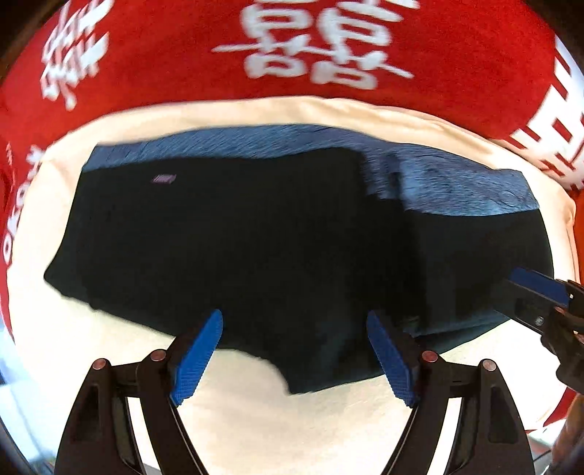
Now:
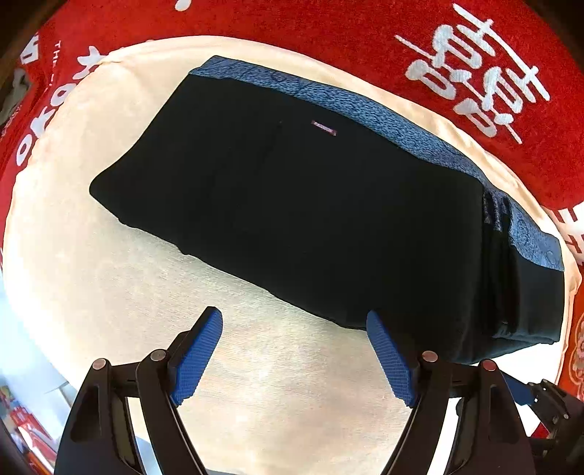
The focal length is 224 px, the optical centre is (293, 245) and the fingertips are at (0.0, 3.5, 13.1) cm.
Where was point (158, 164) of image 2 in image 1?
[75, 251]
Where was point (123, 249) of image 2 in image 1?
[73, 315]
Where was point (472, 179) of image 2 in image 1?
[335, 151]
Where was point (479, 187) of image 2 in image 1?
[348, 156]
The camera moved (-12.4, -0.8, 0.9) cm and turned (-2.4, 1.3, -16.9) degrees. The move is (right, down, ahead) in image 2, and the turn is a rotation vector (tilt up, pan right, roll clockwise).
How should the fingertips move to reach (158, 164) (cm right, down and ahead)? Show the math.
Match in image 1: (75, 251)
Lens distortion: too large to triangulate
Depth ~ 15.4 cm
Right of the camera ~ -11.4 cm
Down from the camera ~ -6.8 cm
From the fingertips = (right, down, depth) - fingertips = (-11.4, -6.8, 15.4) - (0.0, 3.5, 13.1) = (-11.4, -10.3, 2.3) cm
Between the fingers? no
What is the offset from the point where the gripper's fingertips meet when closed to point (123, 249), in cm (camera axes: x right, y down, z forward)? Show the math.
Match in image 1: (73, 315)
Lens distortion: too large to triangulate
Depth ~ 16.0 cm
Right of the camera ~ -15.5 cm
Down from the camera ~ 0.3 cm
From the fingertips = (right, down, depth) - fingertips = (-15.5, 0.3, 16.0) - (0.0, 3.5, 13.1) = (-15.5, -3.2, 2.9) cm
Between the fingers? no
